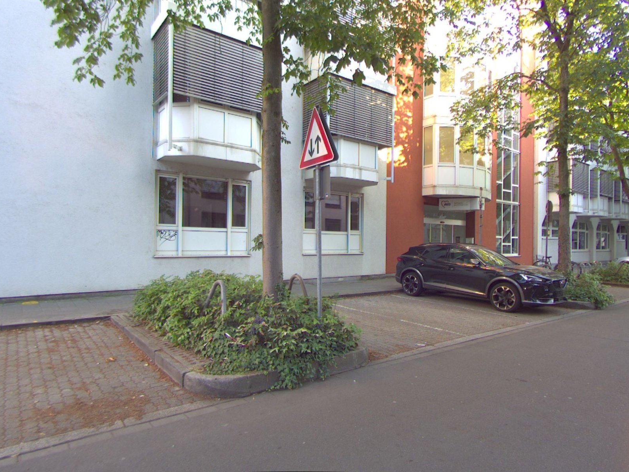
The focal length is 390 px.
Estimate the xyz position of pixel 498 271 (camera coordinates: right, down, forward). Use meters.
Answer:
(4.36, 0.81, 9.35)

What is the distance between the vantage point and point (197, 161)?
402 inches

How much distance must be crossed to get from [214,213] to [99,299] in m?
6.03

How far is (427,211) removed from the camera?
21683 millimetres

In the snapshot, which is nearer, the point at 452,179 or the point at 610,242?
the point at 452,179

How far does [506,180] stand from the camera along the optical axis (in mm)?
24601

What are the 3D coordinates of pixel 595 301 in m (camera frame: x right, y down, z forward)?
(7.19, 1.62, 10.17)

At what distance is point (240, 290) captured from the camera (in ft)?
17.2

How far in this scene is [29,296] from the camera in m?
8.02

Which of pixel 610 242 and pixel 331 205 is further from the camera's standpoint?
pixel 610 242

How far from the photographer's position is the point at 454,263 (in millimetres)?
10343

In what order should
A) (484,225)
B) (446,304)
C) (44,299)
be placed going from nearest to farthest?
(44,299), (446,304), (484,225)

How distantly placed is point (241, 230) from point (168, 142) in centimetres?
346

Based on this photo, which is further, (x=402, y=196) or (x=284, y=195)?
(x=402, y=196)

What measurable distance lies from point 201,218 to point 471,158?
11538mm

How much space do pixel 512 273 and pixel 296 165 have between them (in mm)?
6485

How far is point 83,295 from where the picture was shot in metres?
8.55

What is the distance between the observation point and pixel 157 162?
31.7 feet

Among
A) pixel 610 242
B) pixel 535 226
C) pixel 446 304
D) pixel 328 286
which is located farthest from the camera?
pixel 610 242

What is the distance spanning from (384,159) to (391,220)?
93.2 inches

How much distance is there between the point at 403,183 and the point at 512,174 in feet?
33.8

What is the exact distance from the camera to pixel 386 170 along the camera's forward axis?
15.5 m

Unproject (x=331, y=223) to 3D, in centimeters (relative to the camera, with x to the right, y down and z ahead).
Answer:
(71, -54, 1682)
